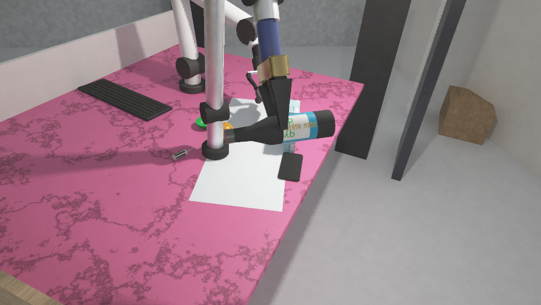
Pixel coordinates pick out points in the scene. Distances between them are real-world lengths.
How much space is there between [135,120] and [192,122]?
8.56 inches

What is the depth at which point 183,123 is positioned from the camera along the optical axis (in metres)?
1.340

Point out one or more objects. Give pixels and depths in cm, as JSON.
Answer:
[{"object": "phone", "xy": [290, 166], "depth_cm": 115.0}, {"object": "bottle", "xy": [294, 132], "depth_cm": 71.8}, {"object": "keyboard", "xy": [126, 99], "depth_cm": 143.2}, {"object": "screwdriver", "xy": [180, 154], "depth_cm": 114.9}]

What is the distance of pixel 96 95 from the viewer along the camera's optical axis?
1.449m

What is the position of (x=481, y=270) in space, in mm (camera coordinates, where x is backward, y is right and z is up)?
(-1843, 1108, -620)

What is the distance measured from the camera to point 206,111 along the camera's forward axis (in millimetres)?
1059

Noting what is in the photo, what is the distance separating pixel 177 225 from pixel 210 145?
0.321 m

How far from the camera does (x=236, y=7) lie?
4.364 ft

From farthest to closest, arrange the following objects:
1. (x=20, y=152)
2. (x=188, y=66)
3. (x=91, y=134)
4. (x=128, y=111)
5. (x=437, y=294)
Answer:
(x=437, y=294) → (x=188, y=66) → (x=128, y=111) → (x=91, y=134) → (x=20, y=152)

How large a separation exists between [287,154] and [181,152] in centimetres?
35.8

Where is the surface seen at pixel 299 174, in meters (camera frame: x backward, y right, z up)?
(-1.118, 0.092, -0.072)

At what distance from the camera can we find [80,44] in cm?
147.4

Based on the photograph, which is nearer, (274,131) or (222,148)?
(274,131)

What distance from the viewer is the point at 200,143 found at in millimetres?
1240

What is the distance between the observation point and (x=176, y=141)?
1240 mm

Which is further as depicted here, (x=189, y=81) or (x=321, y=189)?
(x=321, y=189)

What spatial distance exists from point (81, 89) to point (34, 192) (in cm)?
65.2

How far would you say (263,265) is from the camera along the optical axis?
0.835 meters
